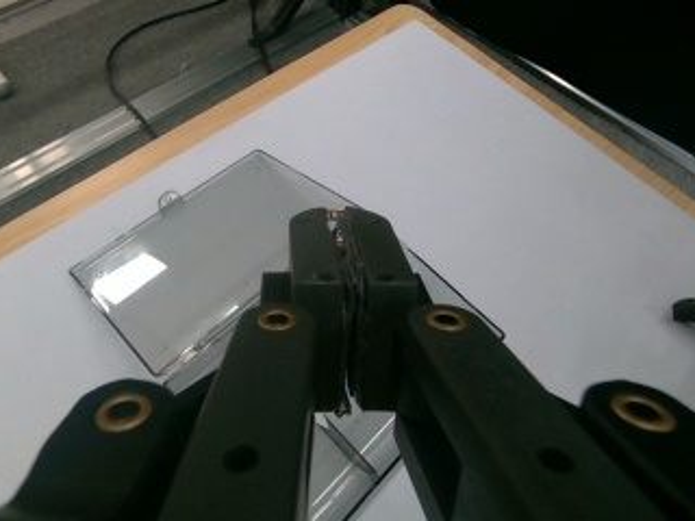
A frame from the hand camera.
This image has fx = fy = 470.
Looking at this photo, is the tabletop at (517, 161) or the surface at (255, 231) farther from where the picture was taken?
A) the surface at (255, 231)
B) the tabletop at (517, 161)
B
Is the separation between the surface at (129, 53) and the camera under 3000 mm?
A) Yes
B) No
A
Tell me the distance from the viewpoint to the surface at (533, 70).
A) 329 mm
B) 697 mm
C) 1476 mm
C
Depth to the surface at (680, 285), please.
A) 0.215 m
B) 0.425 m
B
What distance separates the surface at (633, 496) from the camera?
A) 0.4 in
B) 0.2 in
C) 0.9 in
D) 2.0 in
D
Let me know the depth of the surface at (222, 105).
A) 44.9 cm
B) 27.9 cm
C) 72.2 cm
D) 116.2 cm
A
